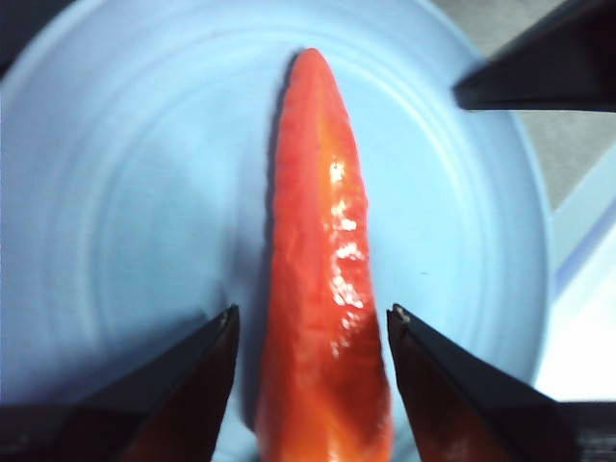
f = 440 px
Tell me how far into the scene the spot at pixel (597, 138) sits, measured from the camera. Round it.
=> 34 cm
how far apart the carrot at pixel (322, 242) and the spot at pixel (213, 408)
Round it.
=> 5 cm
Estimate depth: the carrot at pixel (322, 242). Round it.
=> 12 cm
